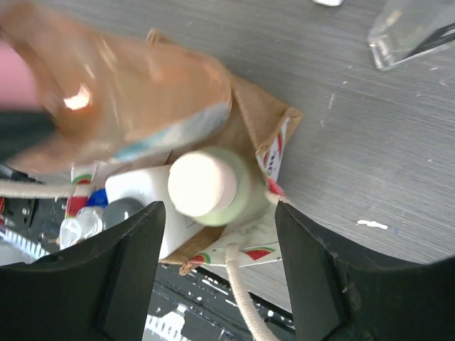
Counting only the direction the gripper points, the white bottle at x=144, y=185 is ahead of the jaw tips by 0.05m.
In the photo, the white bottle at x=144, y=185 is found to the left of the gripper.
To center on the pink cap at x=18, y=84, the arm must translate left.
